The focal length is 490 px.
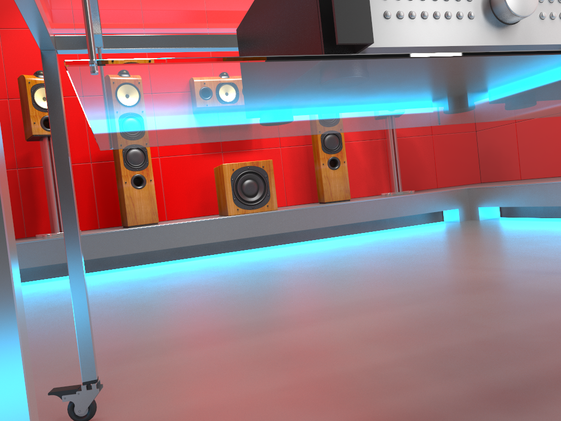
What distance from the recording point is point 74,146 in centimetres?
361

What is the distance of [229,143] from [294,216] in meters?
1.03

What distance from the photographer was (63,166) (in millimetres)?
834

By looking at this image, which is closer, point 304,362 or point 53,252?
point 304,362

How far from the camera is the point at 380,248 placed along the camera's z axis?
2.70 meters

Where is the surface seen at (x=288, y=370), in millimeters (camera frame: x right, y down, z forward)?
(18, 329, 1002)

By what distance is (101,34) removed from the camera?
84 cm

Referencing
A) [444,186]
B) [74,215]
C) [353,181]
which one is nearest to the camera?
[74,215]

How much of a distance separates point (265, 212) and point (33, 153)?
1.77 meters

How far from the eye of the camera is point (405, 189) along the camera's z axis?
4457 mm

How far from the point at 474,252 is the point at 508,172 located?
2504 mm

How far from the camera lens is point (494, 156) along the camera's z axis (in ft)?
14.8

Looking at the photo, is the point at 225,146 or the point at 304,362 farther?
the point at 225,146

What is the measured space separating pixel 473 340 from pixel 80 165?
3.26m

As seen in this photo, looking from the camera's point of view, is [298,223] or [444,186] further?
[444,186]

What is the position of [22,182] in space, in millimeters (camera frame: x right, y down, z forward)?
(-1857, -203, 3500)

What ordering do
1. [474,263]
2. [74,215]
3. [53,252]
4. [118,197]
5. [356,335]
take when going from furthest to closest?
1. [118,197]
2. [53,252]
3. [474,263]
4. [356,335]
5. [74,215]

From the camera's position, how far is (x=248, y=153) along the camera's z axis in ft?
13.2

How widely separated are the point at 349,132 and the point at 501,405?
3683mm

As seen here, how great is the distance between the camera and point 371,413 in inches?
30.4

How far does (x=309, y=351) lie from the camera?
1103 mm

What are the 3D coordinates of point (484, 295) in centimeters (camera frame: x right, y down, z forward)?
(60, 25, 143)

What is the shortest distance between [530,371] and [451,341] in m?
0.21
